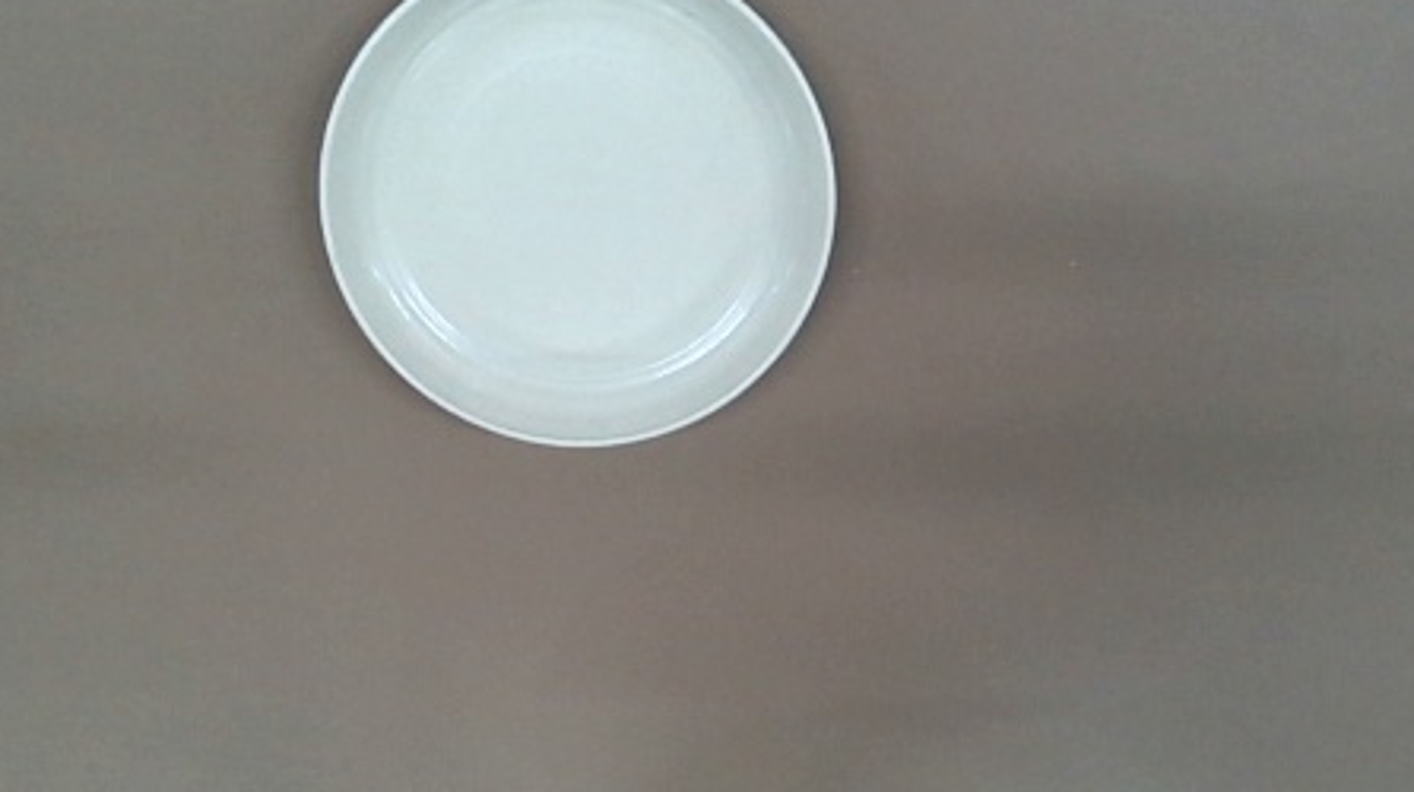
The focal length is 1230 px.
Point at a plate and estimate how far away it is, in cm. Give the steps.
Pixel: (578, 175)
Edge pixels: (321, 193), (832, 193)
Apparent span = 832 - 321 = 511 px
Real span: about 19.6 cm
Distance = focal length * real span / apparent span = 1230 * 19.6 / 511 = 47.2 cm
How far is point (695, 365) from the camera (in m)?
0.513
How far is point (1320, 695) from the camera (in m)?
0.611
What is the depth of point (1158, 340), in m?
0.533
